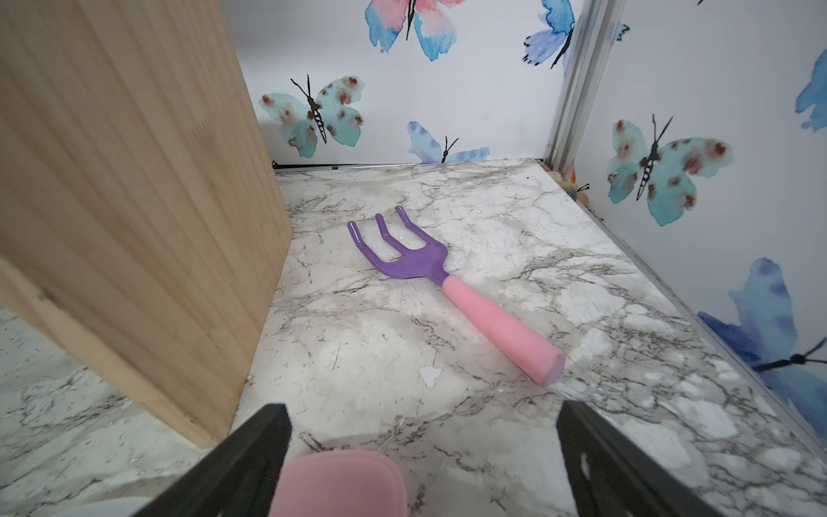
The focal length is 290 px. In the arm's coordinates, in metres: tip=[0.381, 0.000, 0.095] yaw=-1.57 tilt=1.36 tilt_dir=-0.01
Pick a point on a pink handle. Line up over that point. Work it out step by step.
Pink handle: at (541, 359)
Going straight down, the gripper lands at: (414, 504)
Gap right in the image: about 0.081 m
Gap up in the image: about 0.065 m
Image right, in the arm's axes = (cos(yaw), sin(yaw)) = (cos(-1.57), sin(-1.57)) = (0.001, -1.000)
Image up, in the arm's axes = (-sin(yaw), cos(yaw)) = (1.000, 0.001)
Move = gap right * image right + gap up * image up = 0.081 * (0.001, -1.000) + 0.065 * (1.000, 0.001) = (0.065, -0.081) m
Target = tip + move = (0.381, 0.000) + (0.065, -0.081) = (0.446, -0.081) m
Distance to move = sqrt(0.065^2 + (-0.081)^2) = 0.104 m
Lined up before moving (within 0.02 m)? 0.104 >= 0.02, so no
